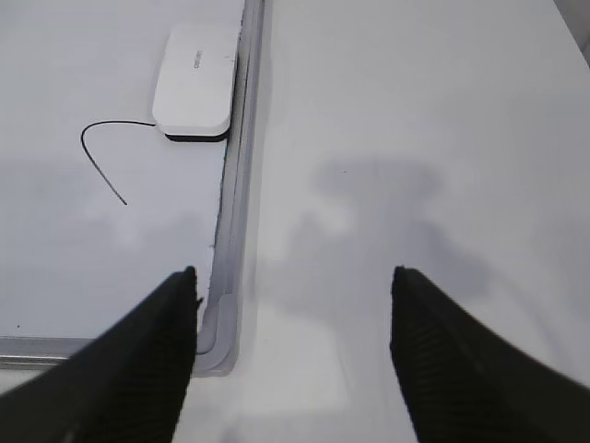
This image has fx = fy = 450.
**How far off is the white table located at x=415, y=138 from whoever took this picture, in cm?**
~40.6 centimeters

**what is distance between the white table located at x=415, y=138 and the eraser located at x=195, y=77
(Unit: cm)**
~19.8 centimeters

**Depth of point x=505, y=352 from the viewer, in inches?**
~3.2 inches

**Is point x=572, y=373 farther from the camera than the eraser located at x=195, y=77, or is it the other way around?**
the eraser located at x=195, y=77

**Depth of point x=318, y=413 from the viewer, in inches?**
~11.0 inches

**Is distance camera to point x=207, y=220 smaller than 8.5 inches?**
no

